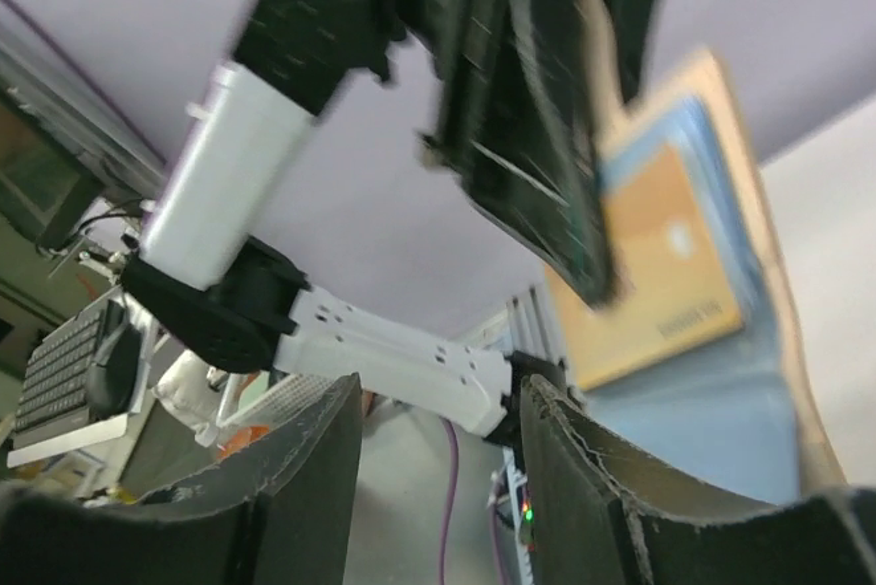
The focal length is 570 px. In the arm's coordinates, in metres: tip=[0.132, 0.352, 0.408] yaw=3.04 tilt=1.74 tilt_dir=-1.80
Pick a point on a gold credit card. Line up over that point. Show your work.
Gold credit card: at (673, 311)
Where the gripper would land: below the image
Error right in the image ≈ 0.057 m
Error up in the image ≈ 0.023 m
Image right, in the arm's axes = (cos(yaw), sin(yaw)) = (cos(3.04), sin(3.04)) = (-0.995, 0.101)
Image up, in the arm's axes = (-sin(yaw), cos(yaw)) = (-0.101, -0.995)
Move = error right * image right + error up * image up = 0.057 * (-0.995, 0.101) + 0.023 * (-0.101, -0.995) = (-0.059, -0.017) m
Goal = tip + move = (0.132, 0.352) + (-0.059, -0.017) = (0.073, 0.335) m
Distance to move = sqrt((-0.059)^2 + (-0.017)^2) = 0.061 m
Lined up to begin with (within 0.02 m)? 0.061 >= 0.02, so no
